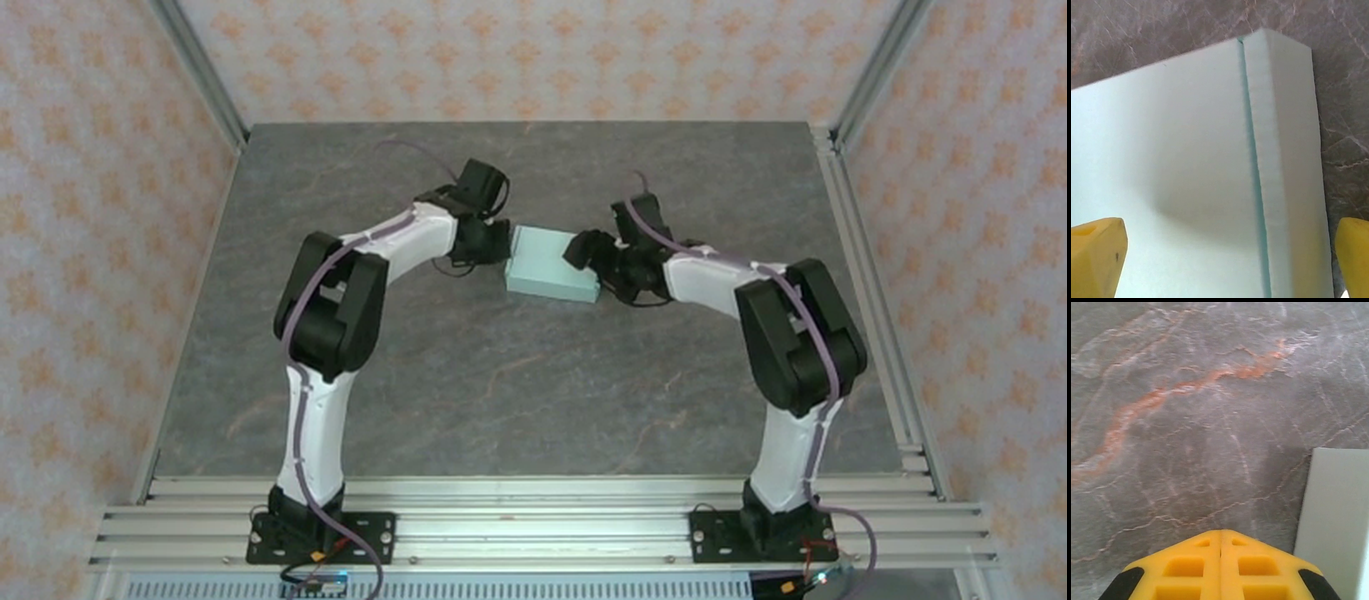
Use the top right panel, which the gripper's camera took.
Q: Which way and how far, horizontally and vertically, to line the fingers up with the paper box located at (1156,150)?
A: 2.7 cm to the left and 2.2 cm up to line up with the paper box located at (1156,150).
